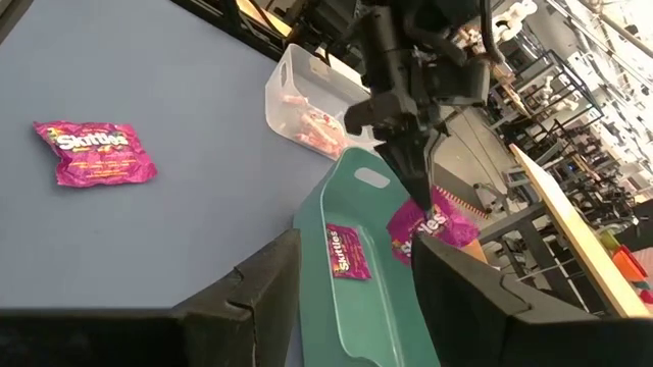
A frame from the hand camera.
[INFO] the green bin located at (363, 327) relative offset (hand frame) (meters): right 0.03; down 0.25; forward 0.22
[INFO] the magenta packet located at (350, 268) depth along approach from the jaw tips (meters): 0.27
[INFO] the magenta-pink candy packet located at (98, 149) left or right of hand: left
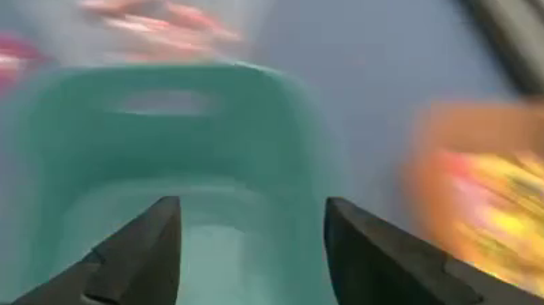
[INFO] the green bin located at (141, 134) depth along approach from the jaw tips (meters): 0.20
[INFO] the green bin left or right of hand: left
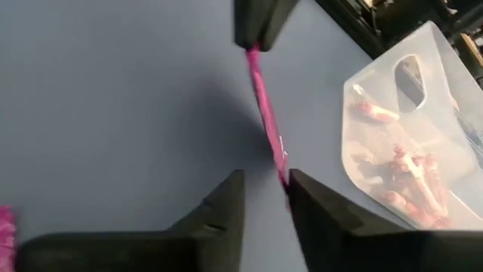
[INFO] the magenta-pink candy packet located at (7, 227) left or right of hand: left
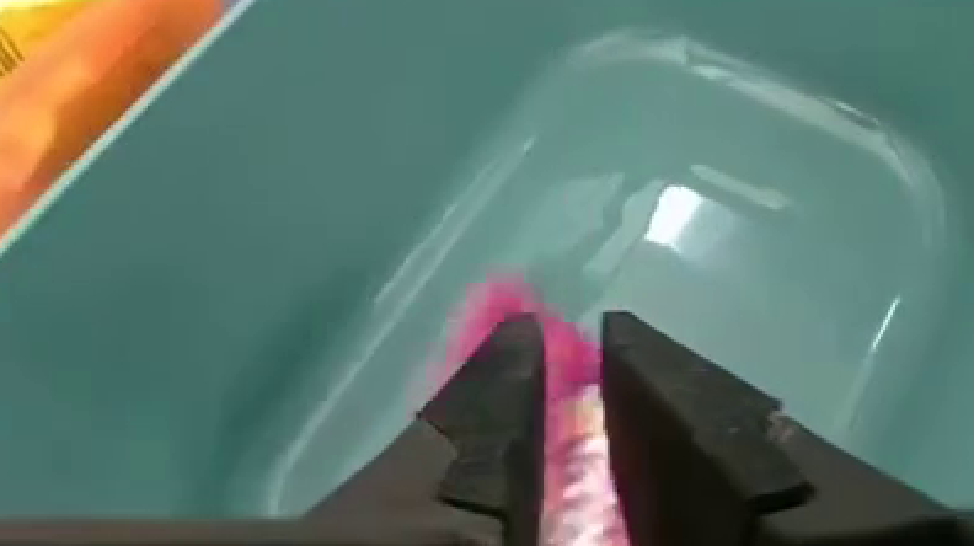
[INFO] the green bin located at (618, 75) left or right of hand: right
